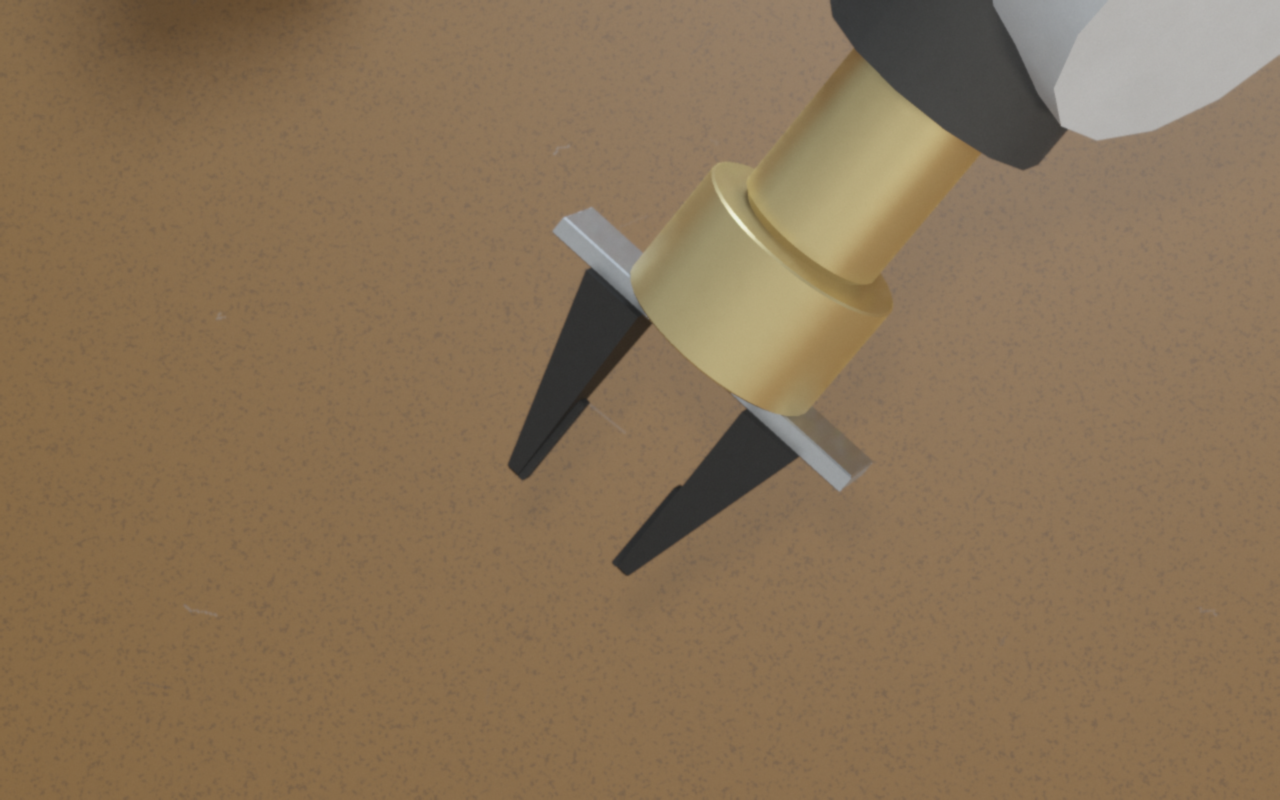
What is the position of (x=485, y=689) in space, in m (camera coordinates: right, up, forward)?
(-0.051, -0.095, 1.124)

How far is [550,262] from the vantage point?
1202 mm

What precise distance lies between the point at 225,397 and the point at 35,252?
0.300ft

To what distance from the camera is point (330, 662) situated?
1129mm

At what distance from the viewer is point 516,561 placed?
114.6cm

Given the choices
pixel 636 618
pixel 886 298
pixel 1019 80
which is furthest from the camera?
pixel 636 618

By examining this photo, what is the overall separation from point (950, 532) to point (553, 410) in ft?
0.775

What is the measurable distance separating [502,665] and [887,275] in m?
0.198

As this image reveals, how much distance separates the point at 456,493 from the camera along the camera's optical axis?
3.801ft

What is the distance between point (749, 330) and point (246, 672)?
0.291m

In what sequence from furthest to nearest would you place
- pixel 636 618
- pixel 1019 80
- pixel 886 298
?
pixel 636 618
pixel 886 298
pixel 1019 80

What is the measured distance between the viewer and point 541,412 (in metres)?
0.957

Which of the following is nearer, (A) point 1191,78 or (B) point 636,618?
(A) point 1191,78

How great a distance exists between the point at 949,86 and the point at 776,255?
0.066 meters

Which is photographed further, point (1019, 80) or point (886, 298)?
point (886, 298)

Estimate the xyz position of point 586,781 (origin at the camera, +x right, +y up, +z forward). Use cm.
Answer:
(-1.7, -12.3, 110.8)

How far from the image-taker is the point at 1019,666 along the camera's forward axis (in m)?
1.125

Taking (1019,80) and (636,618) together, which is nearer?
(1019,80)

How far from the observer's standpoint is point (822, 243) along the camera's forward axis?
90.7 centimetres

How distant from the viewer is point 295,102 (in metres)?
1.235

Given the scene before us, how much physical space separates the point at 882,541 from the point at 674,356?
0.099 meters

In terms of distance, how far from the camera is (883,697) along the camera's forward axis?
1.121 metres

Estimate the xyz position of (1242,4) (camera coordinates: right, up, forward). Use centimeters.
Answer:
(15.2, 10.0, 86.9)
